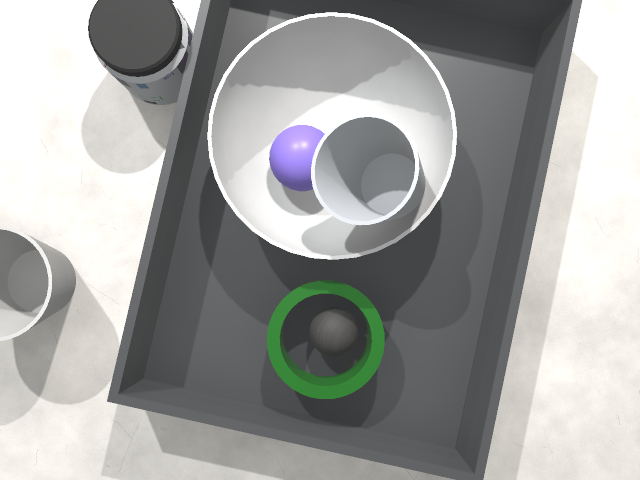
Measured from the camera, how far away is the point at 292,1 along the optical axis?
1.925 feet

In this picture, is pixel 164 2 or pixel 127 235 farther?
pixel 127 235

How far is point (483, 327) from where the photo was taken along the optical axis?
563 mm

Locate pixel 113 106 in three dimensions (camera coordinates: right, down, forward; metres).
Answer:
(-0.189, -0.122, 0.585)

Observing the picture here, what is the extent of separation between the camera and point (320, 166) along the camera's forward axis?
486 millimetres

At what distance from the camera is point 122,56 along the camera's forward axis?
492 millimetres

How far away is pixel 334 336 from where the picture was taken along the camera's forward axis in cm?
53.0

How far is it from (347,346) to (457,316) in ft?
0.36

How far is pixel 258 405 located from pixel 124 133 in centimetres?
27.5

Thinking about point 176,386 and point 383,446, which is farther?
point 176,386

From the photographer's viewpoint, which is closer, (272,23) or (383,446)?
(383,446)

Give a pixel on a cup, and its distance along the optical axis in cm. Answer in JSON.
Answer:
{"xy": [367, 170], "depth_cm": 54.4}

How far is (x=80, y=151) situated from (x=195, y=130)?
0.11m

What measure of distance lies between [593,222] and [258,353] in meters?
0.33

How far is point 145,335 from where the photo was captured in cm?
54.4

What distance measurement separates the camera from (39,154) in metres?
0.58

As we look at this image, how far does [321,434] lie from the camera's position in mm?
514

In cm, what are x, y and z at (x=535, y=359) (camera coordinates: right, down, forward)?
(19.4, 10.8, 57.5)
